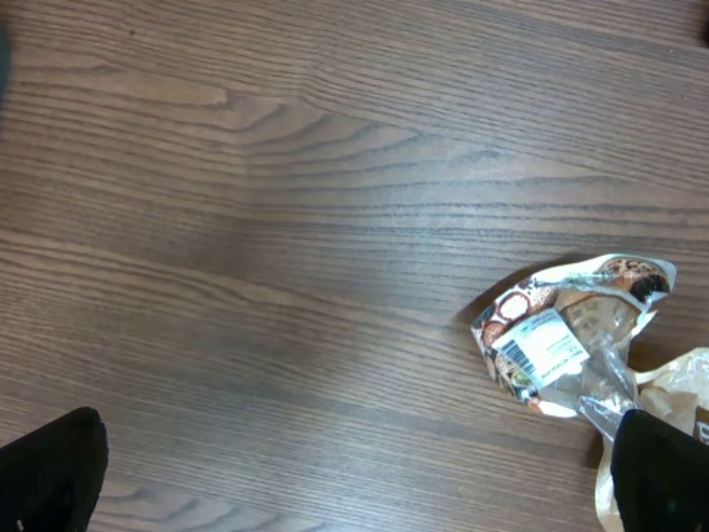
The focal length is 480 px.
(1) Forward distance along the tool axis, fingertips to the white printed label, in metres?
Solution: 0.186
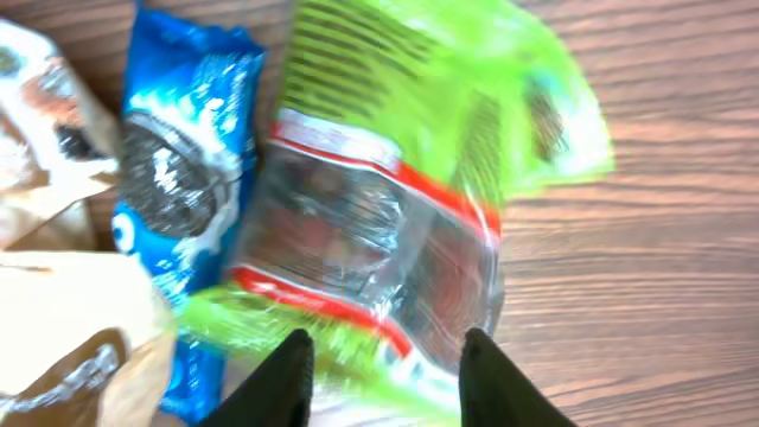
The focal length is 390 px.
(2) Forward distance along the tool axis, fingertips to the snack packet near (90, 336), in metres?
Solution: 0.052
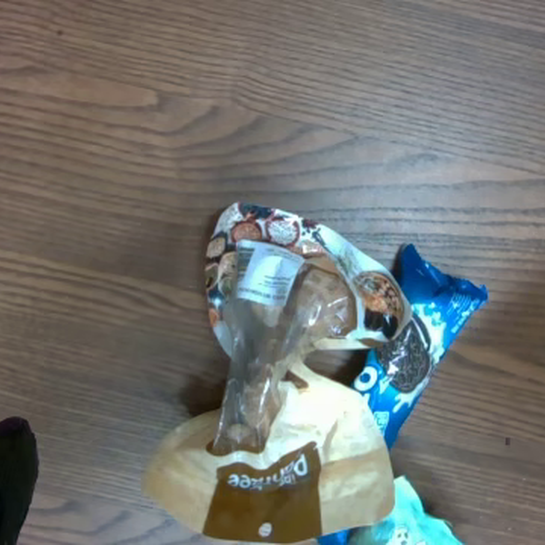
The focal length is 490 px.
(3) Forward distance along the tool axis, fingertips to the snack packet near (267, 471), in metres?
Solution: 0.139
